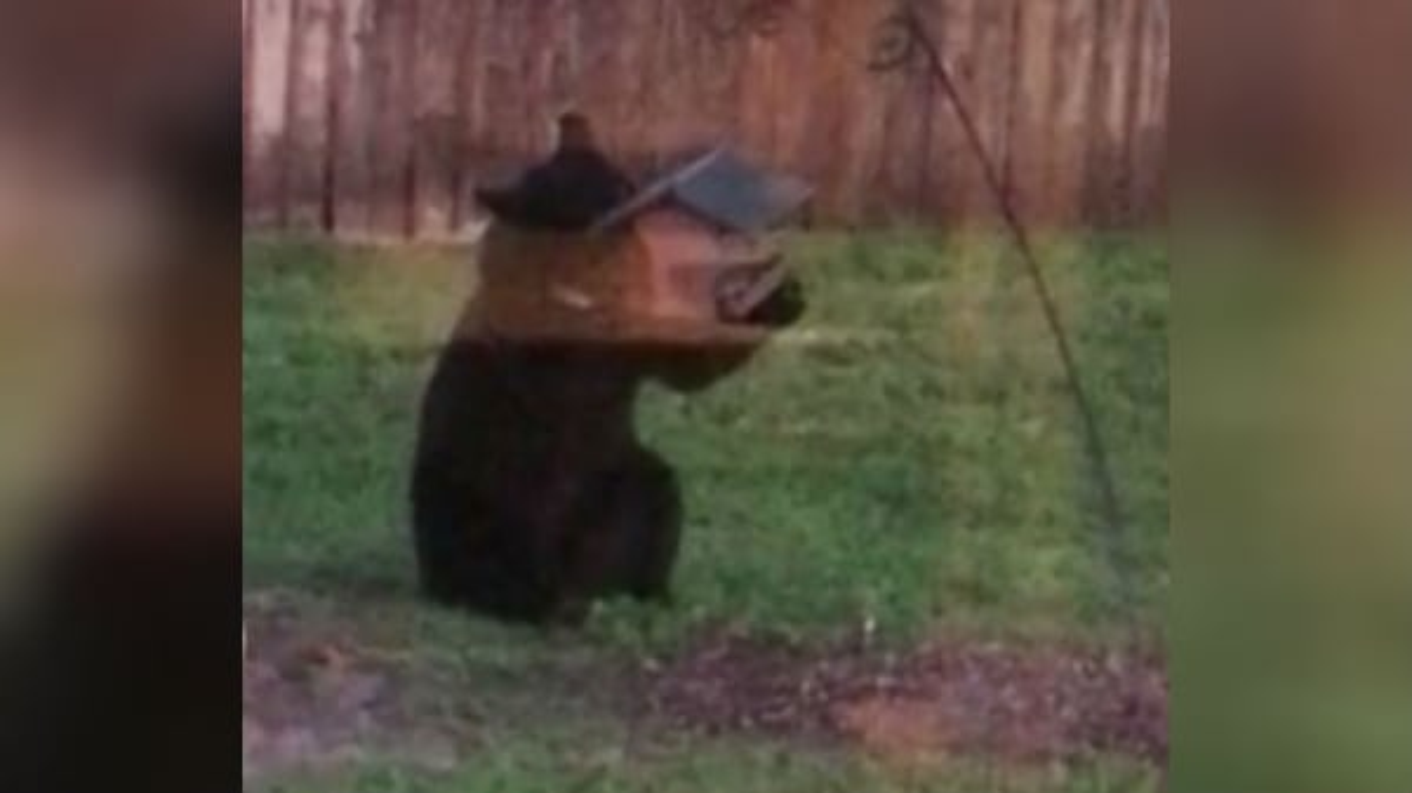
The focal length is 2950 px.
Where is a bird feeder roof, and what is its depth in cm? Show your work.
Pixel: (718, 194)
Edges: (596, 224), (813, 191)
Size in pixels = √((813 - 596)² + (224 - 191)²) = 219 px
Physical size ≈ 36.8 cm
Depth = focal length · physical size / size in pixels = 2950 · 36.8 / 219 = 495.7 cm
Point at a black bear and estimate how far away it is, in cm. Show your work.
Pixel: (554, 455)
Edges: (478, 610), (591, 257)
Size in pixels = √((591 - 478)² + (610 - 257)²) = 371 px
Physical size ≈ 62.6 cm
Depth = focal length · physical size / size in pixels = 2950 · 62.6 / 371 = 497.8 cm
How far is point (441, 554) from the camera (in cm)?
497.3
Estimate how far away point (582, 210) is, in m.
4.938
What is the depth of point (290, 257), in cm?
491.4
